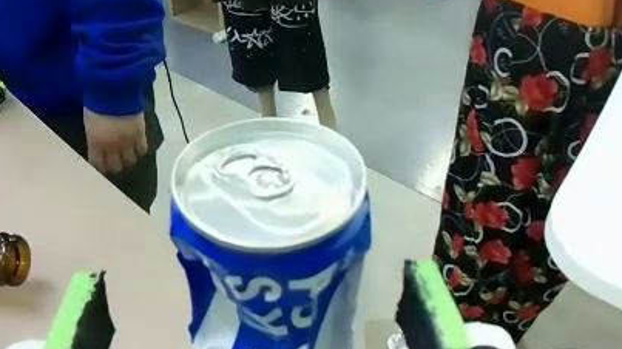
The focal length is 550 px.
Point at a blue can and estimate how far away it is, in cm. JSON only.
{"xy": [272, 292], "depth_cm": 14.0}
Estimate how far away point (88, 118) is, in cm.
67.9
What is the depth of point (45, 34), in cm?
67.6
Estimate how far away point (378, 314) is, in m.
1.298
